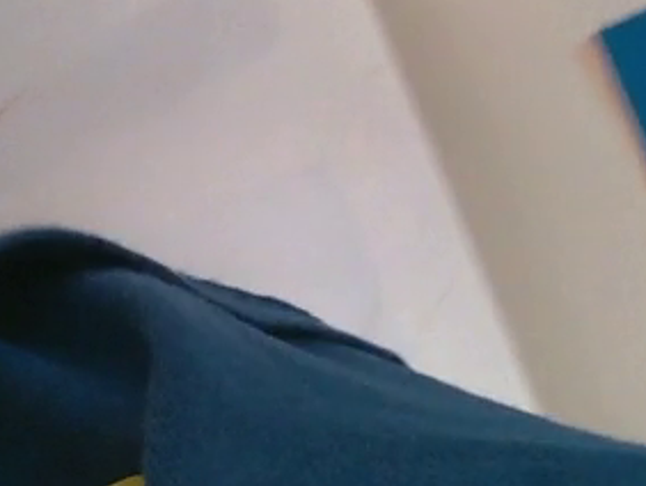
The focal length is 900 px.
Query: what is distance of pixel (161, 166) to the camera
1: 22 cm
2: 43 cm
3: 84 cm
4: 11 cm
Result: 2
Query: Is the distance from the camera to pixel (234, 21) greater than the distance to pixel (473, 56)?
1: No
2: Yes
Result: 1
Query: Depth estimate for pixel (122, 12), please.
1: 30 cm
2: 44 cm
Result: 2
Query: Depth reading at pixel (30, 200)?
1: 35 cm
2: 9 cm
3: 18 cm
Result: 1
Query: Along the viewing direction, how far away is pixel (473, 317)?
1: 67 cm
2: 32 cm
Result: 1
